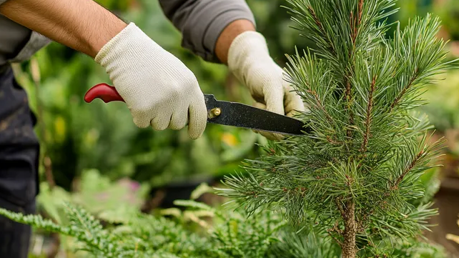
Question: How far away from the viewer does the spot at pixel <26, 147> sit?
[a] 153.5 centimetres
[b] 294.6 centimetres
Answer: [a]

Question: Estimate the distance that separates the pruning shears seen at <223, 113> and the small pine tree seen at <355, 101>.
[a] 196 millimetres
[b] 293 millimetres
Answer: [a]

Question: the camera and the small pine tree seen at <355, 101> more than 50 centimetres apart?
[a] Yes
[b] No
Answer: [a]

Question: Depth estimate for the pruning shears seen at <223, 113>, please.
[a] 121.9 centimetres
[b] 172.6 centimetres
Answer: [a]

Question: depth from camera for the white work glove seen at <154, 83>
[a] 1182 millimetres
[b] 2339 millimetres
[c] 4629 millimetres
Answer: [a]

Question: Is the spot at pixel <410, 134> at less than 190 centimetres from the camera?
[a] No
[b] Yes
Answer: [b]

